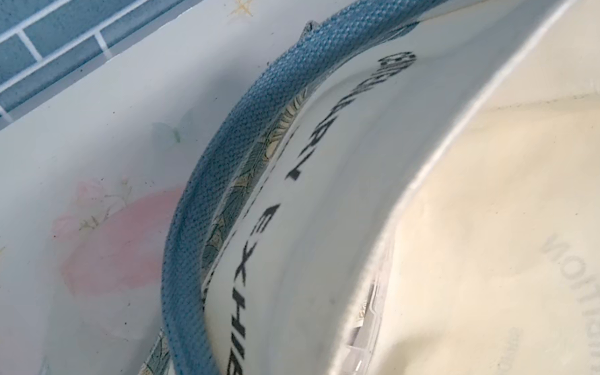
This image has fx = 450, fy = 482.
Q: Depth to the point at <412, 323>, please. Measure in centimetres. Return JSON.
A: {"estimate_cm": 28.4}
Q: the point at <384, 3> or the point at <1, 222> nearer to camera
Return JSON.
A: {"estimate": "point at <384, 3>"}
Q: Give me the range from the camera to the point at <543, 316>. Measure in centimetres. Return JSON.
A: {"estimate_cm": 25.3}
Q: So how far is the point at <543, 316> from the point at <412, 323>? Measure in centimetres. Return JSON.
A: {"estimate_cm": 7.1}
Q: How far from the camera would you say the point at <598, 105> is? Measure in centimetres. Return JSON.
A: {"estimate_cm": 22.5}
